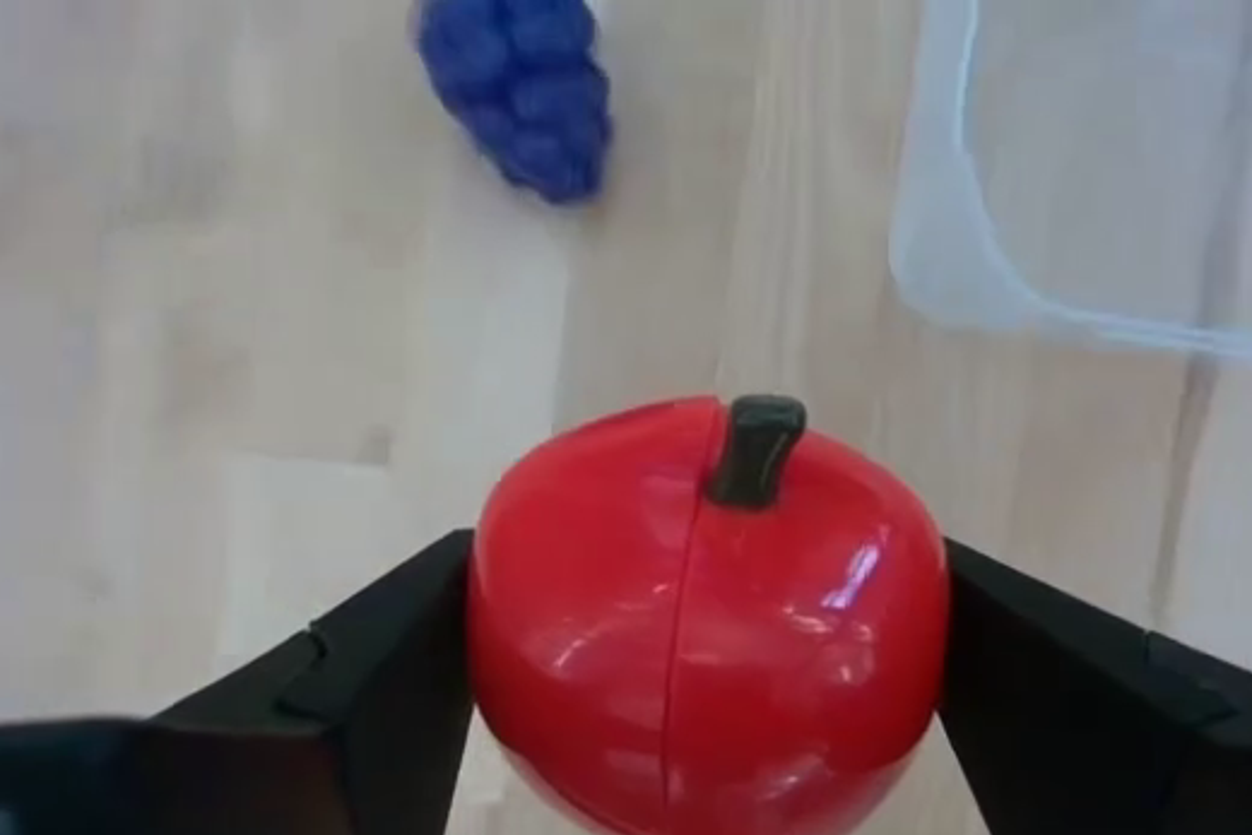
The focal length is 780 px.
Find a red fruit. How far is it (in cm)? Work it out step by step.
Position in the image: (709, 569)
Opposite edges: (470, 630), (945, 630)
Size in pixels = 945 - 470 = 475 px
Physical size: about 5.2 cm
Depth = focal length * physical size / size in pixels = 780 * 5.2 / 475 = 8.5 cm
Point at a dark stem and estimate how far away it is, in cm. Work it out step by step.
Position in the image: (766, 419)
Opposite edges: (743, 508), (773, 396)
Size in pixels = sqrt((773 - 743)^2 + (508 - 396)^2) = 116 px
Physical size: about 1.2 cm
Depth = focal length * physical size / size in pixels = 780 * 1.2 / 116 = 8.1 cm
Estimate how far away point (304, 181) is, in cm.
23.3
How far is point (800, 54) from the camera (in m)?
0.231
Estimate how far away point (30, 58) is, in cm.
23.2
